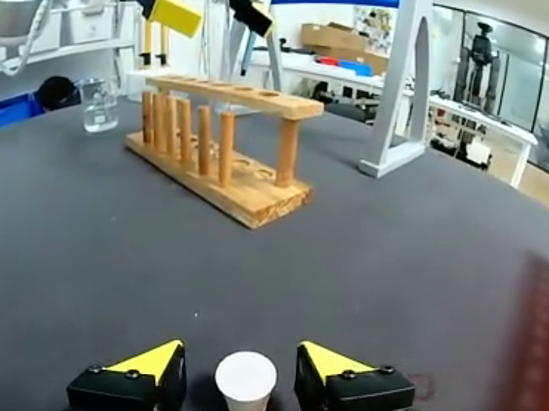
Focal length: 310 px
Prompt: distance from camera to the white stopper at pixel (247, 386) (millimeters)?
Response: Maybe 91 mm.

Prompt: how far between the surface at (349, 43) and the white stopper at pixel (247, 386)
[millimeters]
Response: About 4003 mm.

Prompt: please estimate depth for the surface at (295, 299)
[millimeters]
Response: The depth is 166 mm.

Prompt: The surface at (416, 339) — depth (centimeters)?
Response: It's roughly 14.3 cm from the lens.

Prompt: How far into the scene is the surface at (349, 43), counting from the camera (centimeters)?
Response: Looks like 339.2 cm.

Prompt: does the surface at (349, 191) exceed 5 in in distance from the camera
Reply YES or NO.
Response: YES

